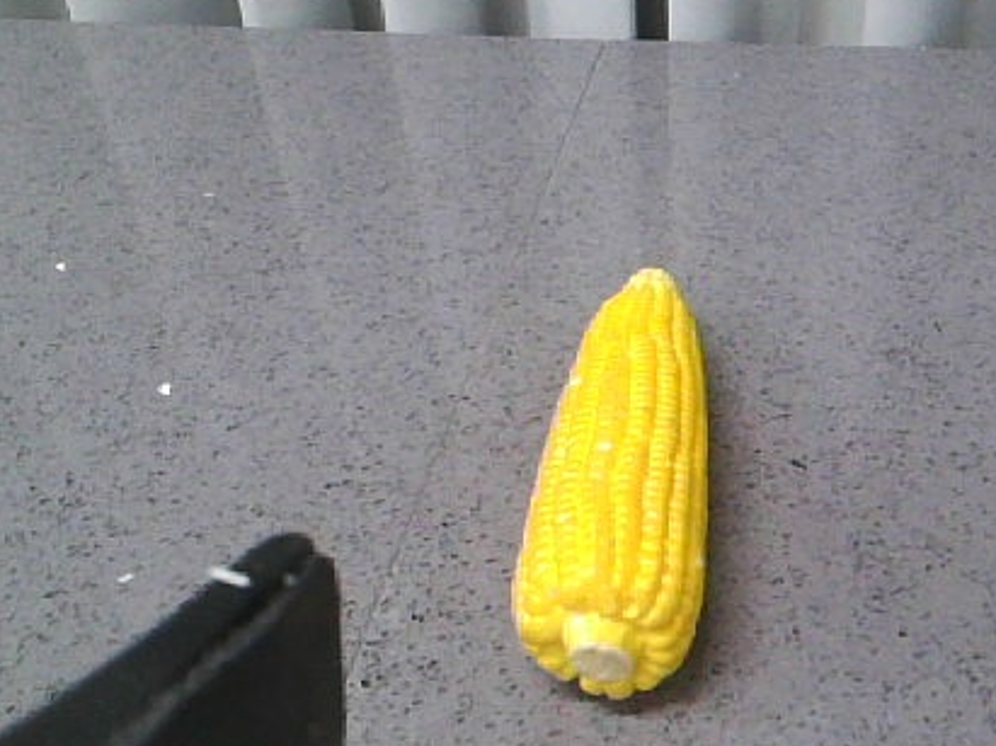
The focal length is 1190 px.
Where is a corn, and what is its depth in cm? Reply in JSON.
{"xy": [609, 572], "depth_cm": 30.4}
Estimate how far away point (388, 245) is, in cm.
51.7
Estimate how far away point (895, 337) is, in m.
0.456
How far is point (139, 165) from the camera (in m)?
0.582
